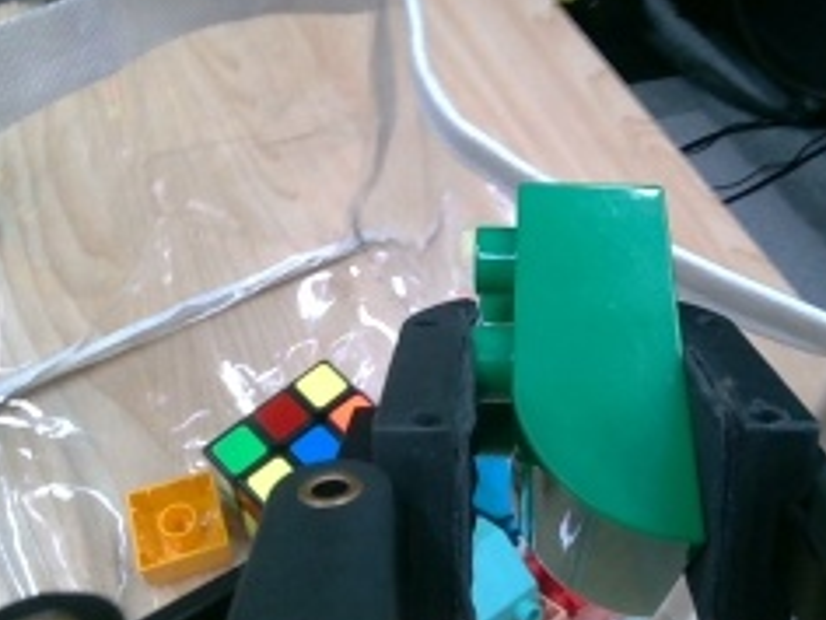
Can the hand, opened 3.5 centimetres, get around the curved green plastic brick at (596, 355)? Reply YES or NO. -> YES
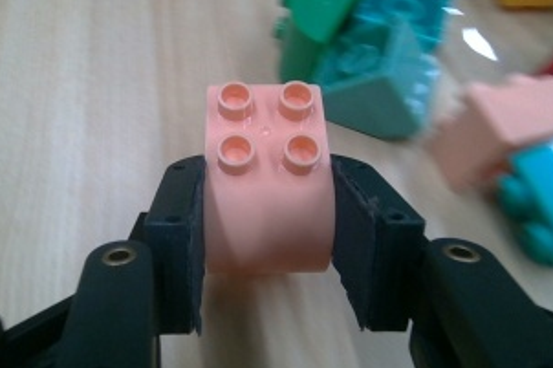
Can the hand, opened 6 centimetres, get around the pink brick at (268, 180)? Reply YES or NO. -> YES
